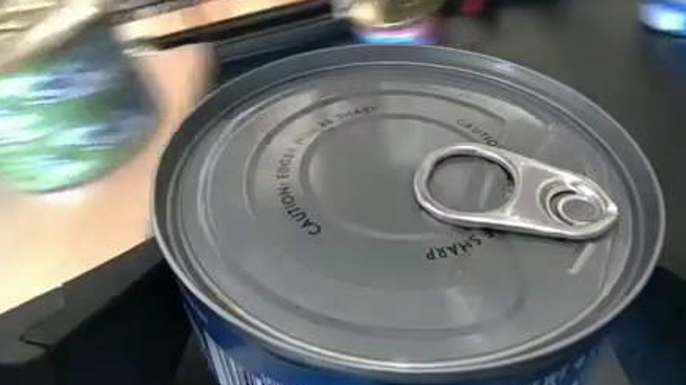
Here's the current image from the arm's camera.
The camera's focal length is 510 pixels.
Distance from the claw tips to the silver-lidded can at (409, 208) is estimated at 0.028 metres.
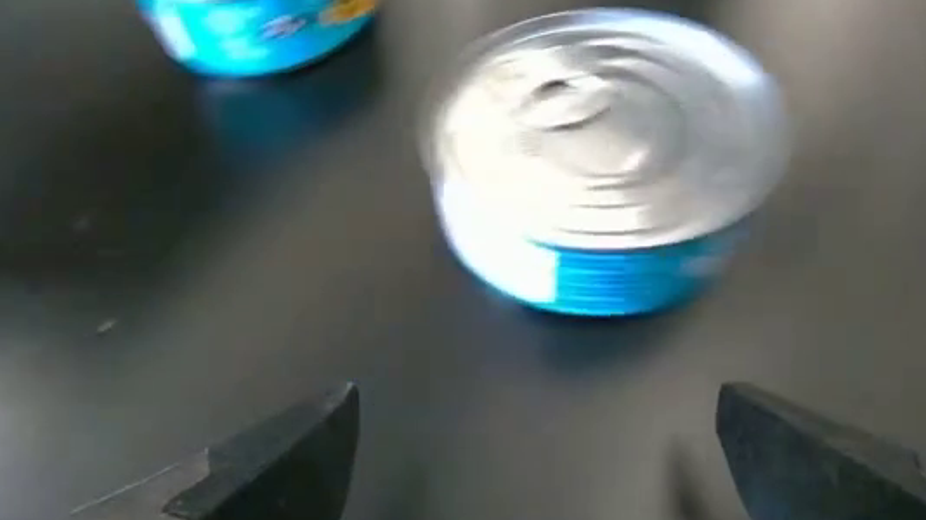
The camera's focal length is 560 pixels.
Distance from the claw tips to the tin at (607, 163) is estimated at 0.057 metres.
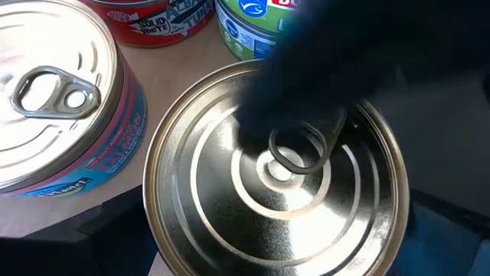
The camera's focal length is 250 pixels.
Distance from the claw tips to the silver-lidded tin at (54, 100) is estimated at 0.086 metres.
